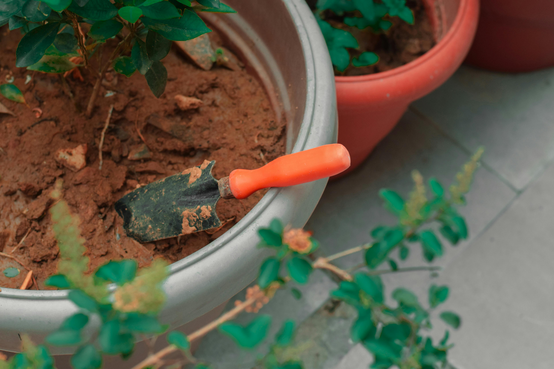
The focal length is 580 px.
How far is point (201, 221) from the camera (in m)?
0.637
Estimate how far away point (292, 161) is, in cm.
56.8
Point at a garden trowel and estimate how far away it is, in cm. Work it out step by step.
Location: (205, 192)
Opposite edges: (123, 220), (348, 154)
Apparent size = sqrt((348 - 123)^2 + (220 - 154)^2) = 234 px
Physical size ≈ 26.0 cm
Distance from the camera = focal length * physical size / apparent size = 580 * 26.0 / 234 = 64.4 cm
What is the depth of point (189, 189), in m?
0.654
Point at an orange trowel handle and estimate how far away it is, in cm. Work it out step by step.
Location: (291, 170)
Opposite edges: (231, 186), (349, 154)
Apparent size = sqrt((349 - 231)^2 + (186 - 154)^2) = 122 px
Physical size ≈ 12.0 cm
Distance from the camera = focal length * physical size / apparent size = 580 * 12.0 / 122 = 57.0 cm
